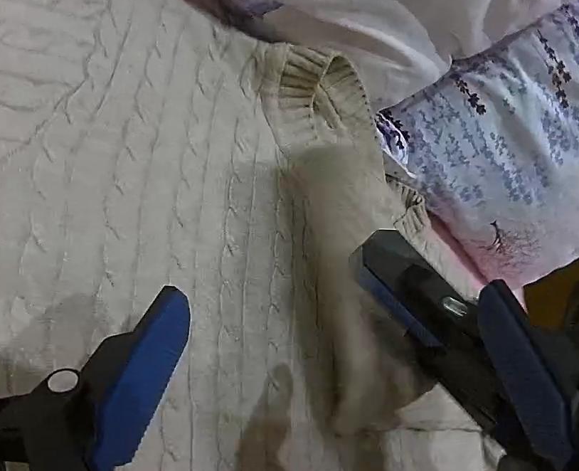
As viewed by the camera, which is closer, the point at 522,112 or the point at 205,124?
the point at 205,124

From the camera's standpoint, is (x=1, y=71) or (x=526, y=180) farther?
(x=526, y=180)

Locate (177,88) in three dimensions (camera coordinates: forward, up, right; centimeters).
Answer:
(18.8, 6.5, -5.2)

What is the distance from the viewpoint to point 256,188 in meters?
0.216

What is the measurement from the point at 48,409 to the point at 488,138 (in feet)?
1.192

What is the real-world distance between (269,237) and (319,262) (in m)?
0.035

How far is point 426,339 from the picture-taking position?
6.01 inches

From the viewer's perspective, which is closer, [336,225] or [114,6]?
[114,6]

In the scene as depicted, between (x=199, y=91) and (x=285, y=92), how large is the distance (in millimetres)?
58

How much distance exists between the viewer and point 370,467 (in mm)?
224

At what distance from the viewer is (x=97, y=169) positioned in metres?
0.147

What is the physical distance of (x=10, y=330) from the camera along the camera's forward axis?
0.105 m

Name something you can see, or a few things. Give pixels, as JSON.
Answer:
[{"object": "beige cable-knit sweater", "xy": [51, 138]}]

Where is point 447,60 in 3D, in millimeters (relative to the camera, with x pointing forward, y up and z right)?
(290, 128, 116)

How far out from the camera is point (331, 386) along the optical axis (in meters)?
0.220

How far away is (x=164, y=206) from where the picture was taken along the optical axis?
16.9 centimetres

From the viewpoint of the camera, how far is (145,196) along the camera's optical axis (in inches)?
6.37

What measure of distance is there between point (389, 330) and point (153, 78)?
155 mm
